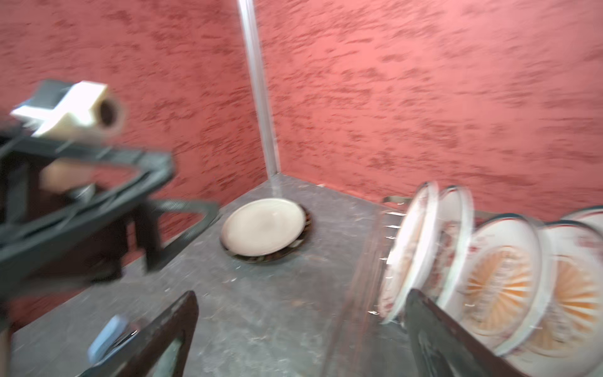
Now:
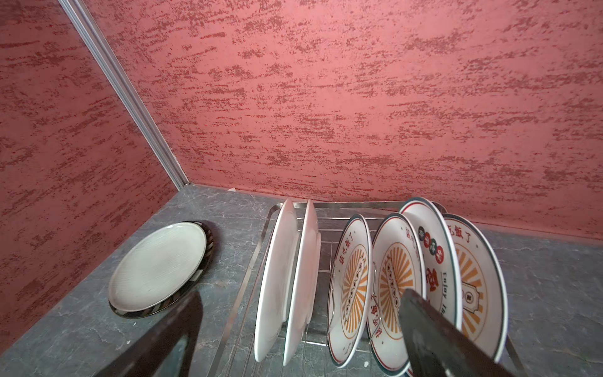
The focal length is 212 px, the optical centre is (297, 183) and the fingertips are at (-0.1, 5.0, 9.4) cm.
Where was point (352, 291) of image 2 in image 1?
[490, 290]
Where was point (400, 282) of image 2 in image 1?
[566, 300]
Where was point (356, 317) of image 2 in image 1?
[496, 318]
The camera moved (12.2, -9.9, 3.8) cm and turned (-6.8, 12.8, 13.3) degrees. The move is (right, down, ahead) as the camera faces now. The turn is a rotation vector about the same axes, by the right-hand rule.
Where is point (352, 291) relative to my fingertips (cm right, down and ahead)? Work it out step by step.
Match in image 1: (490, 290)
Lens distortion: small
Without the rotation = (490, 290) rotated by (6.8, -12.8, -13.3) degrees = (425, 214)
Shift in y = 214 - 291 = -77 px
Pixels from centre = 214 - 183 = 31 px
Depth = (focal length × move down - pixels from centre × move ahead) / shift = (212 × (-9.9) - 31 × 3.8) / (-77) = (-2098.8 - 117.8) / (-77) = -2216.6 / (-77) = 28.8 cm
Right of the camera ≈ 7.5 cm
Down from the camera ≈ 13.8 cm
From the fingertips = (right, down, depth) - fingertips = (7.5, 13.8, 28.8) - (-0.1, 5.0, 9.4) = (7.6, 8.8, 19.4) cm
Between the fingers? no
